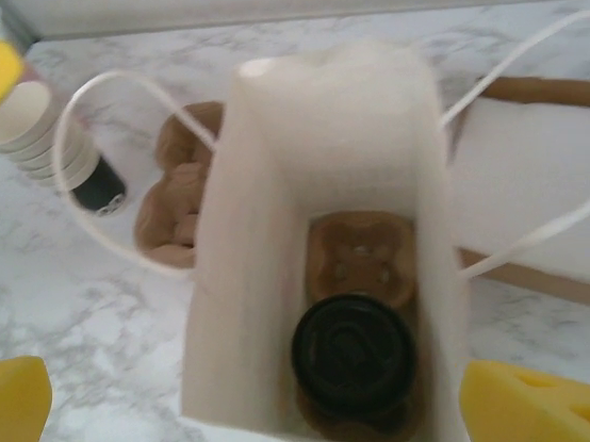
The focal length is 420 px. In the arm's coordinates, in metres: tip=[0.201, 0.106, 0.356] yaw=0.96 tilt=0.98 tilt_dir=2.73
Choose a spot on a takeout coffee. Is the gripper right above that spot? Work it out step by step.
Takeout coffee: pixel (354, 355)
Where the gripper would land: (357, 436)
Gap right in the picture ≈ 0.010 m
Gap up in the picture ≈ 0.047 m
Picture right, in the arm's axes = (cos(yaw), sin(yaw)) = (cos(0.96), sin(0.96)) = (0.574, 0.819)
Picture up, in the arm's axes = (-sin(yaw), cos(yaw)) = (-0.819, 0.574)
Move = gap right * picture right + gap up * picture up = 0.010 * (0.574, 0.819) + 0.047 * (-0.819, 0.574) = (-0.033, 0.035) m
Goal = tip + move = (0.201, 0.106) + (-0.033, 0.035) = (0.168, 0.141) m
Distance to move = sqrt((-0.033)^2 + 0.035^2) = 0.048 m
Lined up (within 0.02 m)? 0.048 >= 0.02, so no
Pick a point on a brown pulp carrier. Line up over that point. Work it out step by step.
Brown pulp carrier: pixel (360, 257)
Where the gripper would land: (357, 436)
Gap right in the picture ≈ 0.019 m
Gap up in the picture ≈ 0.175 m
Picture right, in the arm's axes = (cos(yaw), sin(yaw)) = (cos(0.96), sin(0.96)) = (0.574, 0.819)
Picture up, in the arm's axes = (-sin(yaw), cos(yaw)) = (-0.819, 0.574)
Move = gap right * picture right + gap up * picture up = 0.019 * (0.574, 0.819) + 0.175 * (-0.819, 0.574) = (-0.132, 0.116) m
Goal = tip + move = (0.201, 0.106) + (-0.132, 0.116) = (0.069, 0.222) m
Distance to move = sqrt((-0.132)^2 + 0.116^2) = 0.176 m
Already lined up (within 0.02 m)? 0.176 >= 0.02, so no
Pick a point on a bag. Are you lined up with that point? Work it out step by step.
Bag: pixel (231, 278)
Where the gripper would land: (357, 436)
Gap right in the picture ≈ -0.052 m
Gap up in the picture ≈ 0.078 m
Picture right, in the arm's axes = (cos(yaw), sin(yaw)) = (cos(0.96), sin(0.96)) = (0.574, 0.819)
Picture up, in the arm's axes = (-sin(yaw), cos(yaw)) = (-0.819, 0.574)
Move = gap right * picture right + gap up * picture up = -0.052 * (0.574, 0.819) + 0.078 * (-0.819, 0.574) = (-0.094, 0.002) m
Goal = tip + move = (0.201, 0.106) + (-0.094, 0.002) = (0.107, 0.108) m
Distance to move = sqrt((-0.094)^2 + 0.002^2) = 0.094 m
Lined up (within 0.02 m)? 0.094 >= 0.02, so no
